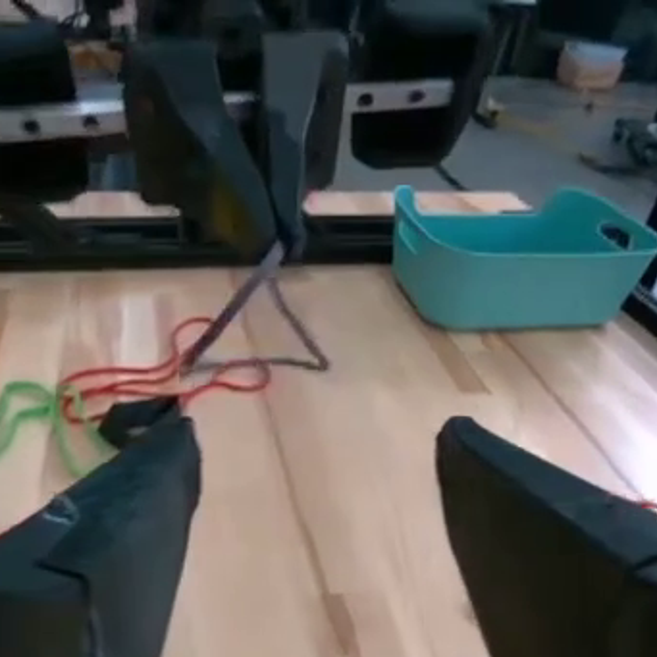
**Question:** What's the forward offset of the teal basket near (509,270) from the fingertips along the tool axis?
**Answer:** 374 mm.

**Question:** Need the left-right offset of the teal basket wrt the fingertips.
**Answer:** 174 mm to the right.

